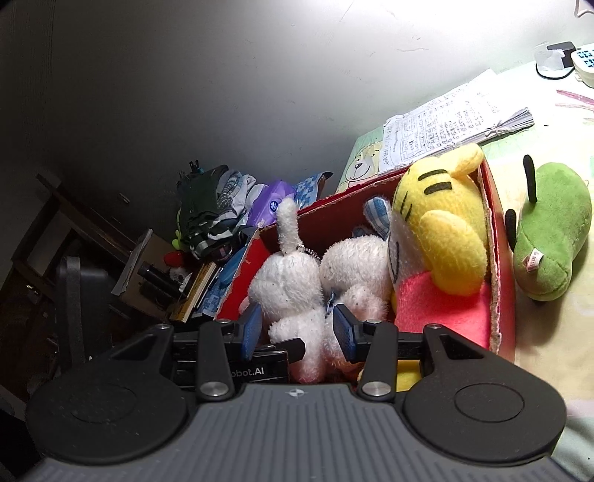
what is distance between pixel (163,353) and pixel (319,56)
In cm, please. Leave out the unit.

64

For the log: distance between pixel (348,242) and pixel (413,56), in cm? Leave out the unit.

47

How far away does pixel (413,56) sit from the point where this was shot, in cm? Leave out the unit.

44

distance from camera to pixel (171,289), in cm? Leave out the unit.

95

